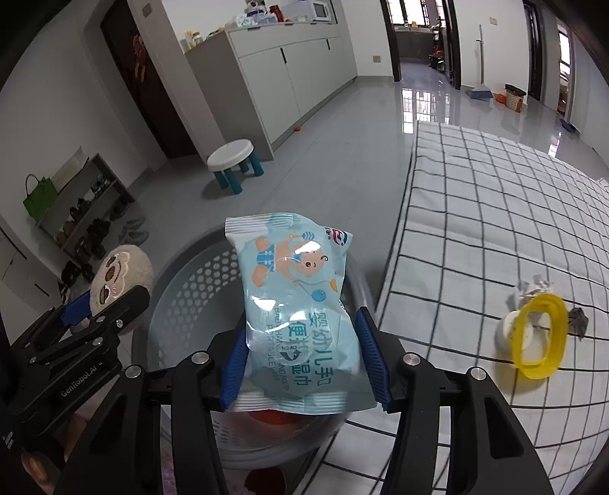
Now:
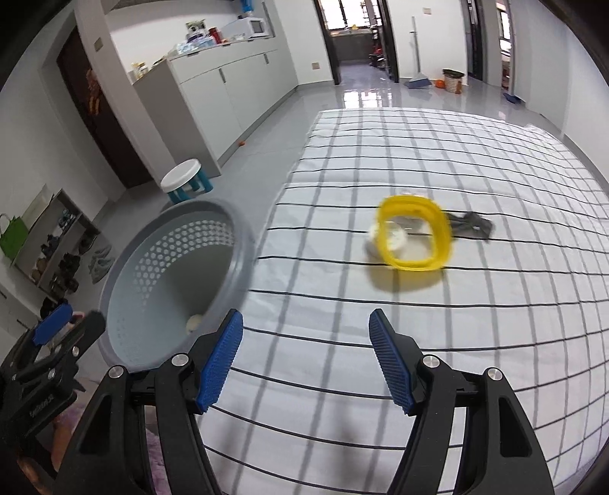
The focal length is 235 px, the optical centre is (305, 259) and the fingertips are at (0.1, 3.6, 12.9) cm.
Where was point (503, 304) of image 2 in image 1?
[575, 404]
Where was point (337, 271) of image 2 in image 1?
[469, 366]
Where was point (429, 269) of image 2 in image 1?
[542, 375]
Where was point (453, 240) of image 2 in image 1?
[564, 340]
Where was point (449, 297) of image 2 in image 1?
[545, 399]
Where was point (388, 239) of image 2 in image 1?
[522, 338]
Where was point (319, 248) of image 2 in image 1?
[451, 333]
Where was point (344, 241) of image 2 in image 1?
[478, 329]
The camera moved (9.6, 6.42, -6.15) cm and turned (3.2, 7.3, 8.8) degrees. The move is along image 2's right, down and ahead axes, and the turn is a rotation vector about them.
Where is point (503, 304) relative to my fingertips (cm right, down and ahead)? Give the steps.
Same point in image 1: (575, 404)
Lens distortion: too large to triangulate
Depth ≈ 15.1 cm
Right of the camera ≈ 17.7 cm
Down from the camera ≈ 4.0 cm
Offset = (right, down, depth) - fingertips = (17.7, 4.0, 15.1) - (0.1, 3.6, 12.9) = (17.6, 0.4, 2.2) cm
Between the fingers? no
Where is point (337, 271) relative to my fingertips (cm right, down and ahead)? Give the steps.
Same point in image 1: (469, 366)
Lens distortion: too large to triangulate
Depth ≈ 21.4 cm
Right of the camera = (x - centre x) × depth / focal length = (337 - 305) × 21.4 / 235 = 2.9 cm
Down from the camera = (y - centre y) × depth / focal length = (271 - 259) × 21.4 / 235 = 1.1 cm
Offset = (right, down, depth) - fingertips = (2.9, 1.1, 21.4) - (0.1, 3.6, 12.9) = (2.8, -2.5, 8.5) cm
Between the fingers? no
